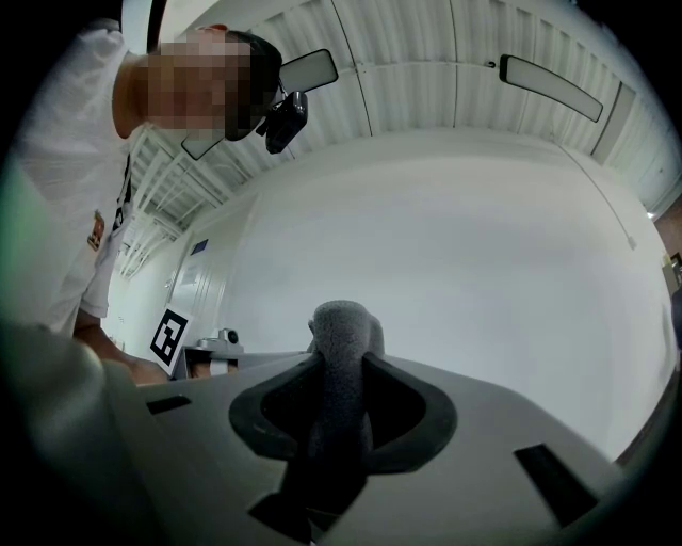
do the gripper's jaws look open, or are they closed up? closed, or nearly so
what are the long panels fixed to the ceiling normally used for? they look like light fixtures, which are used to light up a room.
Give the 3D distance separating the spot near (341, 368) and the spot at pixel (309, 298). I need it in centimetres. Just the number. 53.5
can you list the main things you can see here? there's a person in a white shirt and dark cap, a black and white square marker, a gripper, a white wall, a door and a ceiling with light panels.
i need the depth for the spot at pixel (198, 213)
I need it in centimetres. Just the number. 144.0
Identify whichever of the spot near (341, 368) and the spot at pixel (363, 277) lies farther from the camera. spot at pixel (363, 277)
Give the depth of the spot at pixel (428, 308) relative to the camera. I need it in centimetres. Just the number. 48.1
